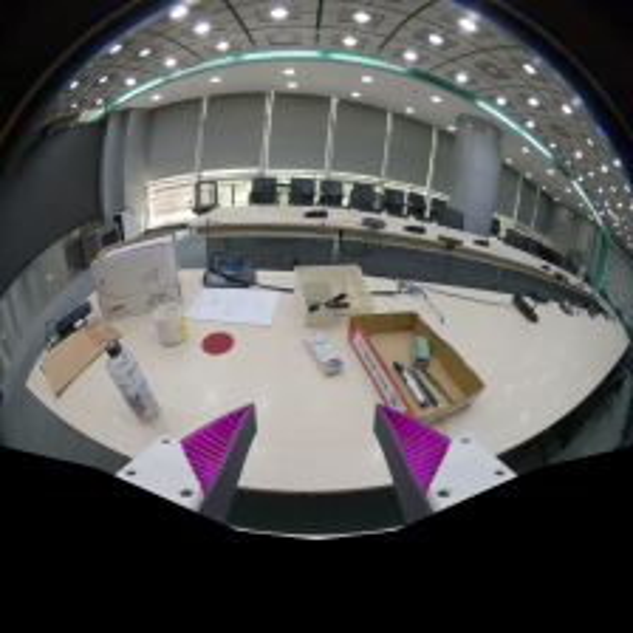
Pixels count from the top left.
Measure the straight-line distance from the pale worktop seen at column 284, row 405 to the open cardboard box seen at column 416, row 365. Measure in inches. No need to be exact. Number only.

14

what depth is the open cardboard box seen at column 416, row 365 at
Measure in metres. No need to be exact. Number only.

0.60

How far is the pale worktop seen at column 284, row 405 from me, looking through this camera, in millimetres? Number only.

485

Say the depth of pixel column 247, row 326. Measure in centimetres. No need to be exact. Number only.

70

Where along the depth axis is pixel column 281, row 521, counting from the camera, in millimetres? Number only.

811

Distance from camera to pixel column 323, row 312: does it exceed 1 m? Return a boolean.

false

